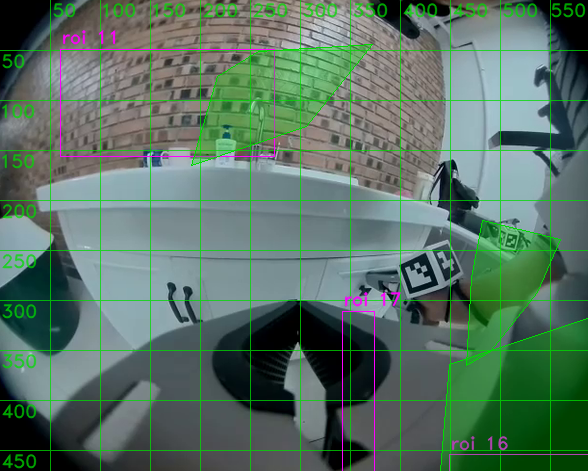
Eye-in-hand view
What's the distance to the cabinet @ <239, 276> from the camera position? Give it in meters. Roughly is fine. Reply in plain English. It's about 0.25 metres away.
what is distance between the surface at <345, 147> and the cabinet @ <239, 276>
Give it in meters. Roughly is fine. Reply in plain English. Roughly 0.75 metres in a straight line.
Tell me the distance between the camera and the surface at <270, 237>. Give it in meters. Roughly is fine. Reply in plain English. It's about 0.22 metres away.
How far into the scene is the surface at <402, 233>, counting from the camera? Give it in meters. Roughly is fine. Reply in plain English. Roughly 0.30 metres from the viewpoint.
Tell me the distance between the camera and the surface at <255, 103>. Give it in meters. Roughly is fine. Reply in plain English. 0.34 metres.
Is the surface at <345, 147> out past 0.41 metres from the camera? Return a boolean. True
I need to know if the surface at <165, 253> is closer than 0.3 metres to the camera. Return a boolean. True
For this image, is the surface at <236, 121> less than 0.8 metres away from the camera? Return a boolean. True
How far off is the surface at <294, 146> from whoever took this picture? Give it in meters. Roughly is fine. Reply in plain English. Around 0.59 metres.
